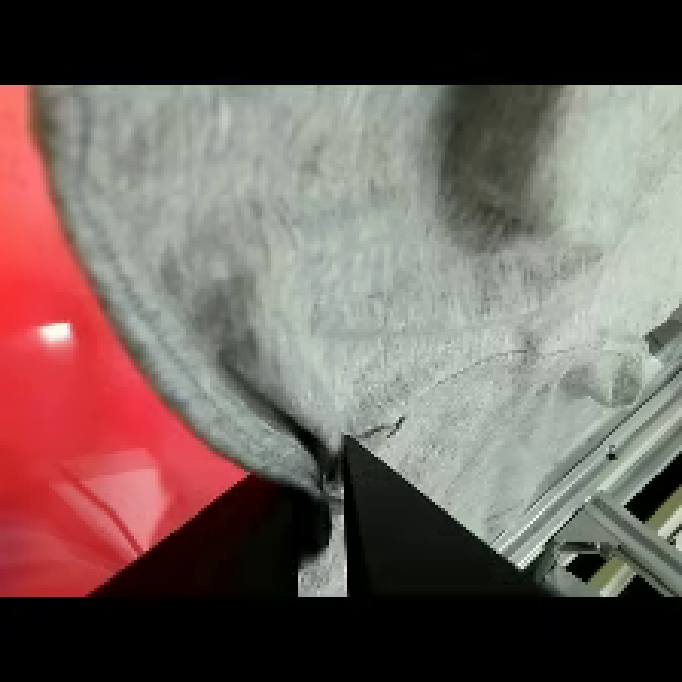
Compute the depth of point column 567, row 516 in camera coordinates. In inches, please. Format: JSON Answer: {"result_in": 17.9}
Camera-to-point column 561, row 543 range? In inches, please. Format: JSON Answer: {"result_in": 17.8}
I want to know how far point column 552, row 482 is from point column 653, row 403. In inches, please. Format: JSON Answer: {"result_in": 3.9}
How far from the camera would you say point column 509, row 546 is? In inches, please. Format: JSON Answer: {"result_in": 17.5}
